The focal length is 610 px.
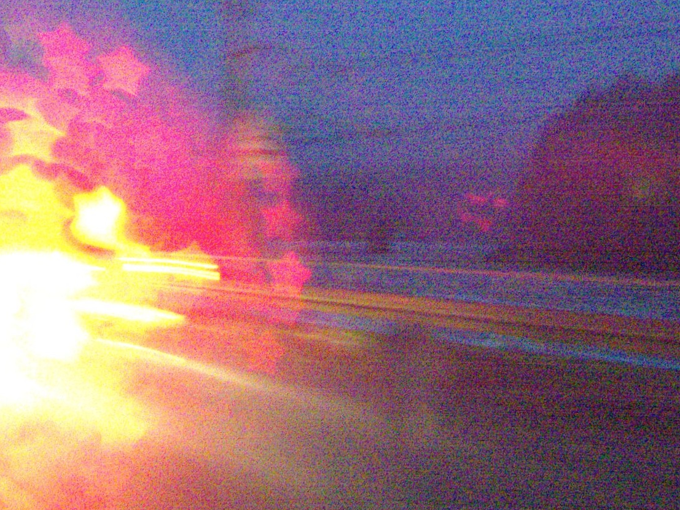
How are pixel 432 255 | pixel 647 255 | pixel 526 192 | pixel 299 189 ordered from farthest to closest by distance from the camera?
1. pixel 526 192
2. pixel 647 255
3. pixel 299 189
4. pixel 432 255

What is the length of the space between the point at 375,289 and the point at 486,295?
26100mm

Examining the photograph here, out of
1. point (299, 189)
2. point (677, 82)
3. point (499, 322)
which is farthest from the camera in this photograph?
point (677, 82)

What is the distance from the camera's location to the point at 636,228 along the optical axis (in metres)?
50.5

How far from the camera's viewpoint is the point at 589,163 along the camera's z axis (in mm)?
61738

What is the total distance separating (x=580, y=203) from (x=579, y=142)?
628cm

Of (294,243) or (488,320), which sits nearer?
(294,243)

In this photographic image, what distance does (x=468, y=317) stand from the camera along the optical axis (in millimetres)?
24793

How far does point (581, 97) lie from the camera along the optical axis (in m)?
64.5

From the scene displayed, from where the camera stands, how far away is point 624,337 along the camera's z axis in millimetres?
21572

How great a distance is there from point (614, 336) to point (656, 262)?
35421 mm

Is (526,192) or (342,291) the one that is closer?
(342,291)

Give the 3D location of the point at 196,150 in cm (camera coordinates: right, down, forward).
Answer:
(-210, -148, 879)

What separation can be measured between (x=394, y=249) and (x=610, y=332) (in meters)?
16.5

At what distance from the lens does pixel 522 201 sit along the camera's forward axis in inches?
2955

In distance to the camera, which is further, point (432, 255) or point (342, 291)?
point (432, 255)

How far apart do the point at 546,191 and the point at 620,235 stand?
38.3 ft

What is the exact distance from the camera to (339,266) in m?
8.92

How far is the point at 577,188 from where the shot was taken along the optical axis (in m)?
64.5

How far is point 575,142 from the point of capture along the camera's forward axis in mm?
61659

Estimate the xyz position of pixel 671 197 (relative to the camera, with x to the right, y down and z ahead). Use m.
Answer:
(23.50, -4.02, 44.56)

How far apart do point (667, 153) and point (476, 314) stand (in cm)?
2998

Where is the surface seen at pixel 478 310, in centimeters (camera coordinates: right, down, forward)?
(566, 218, 2560)
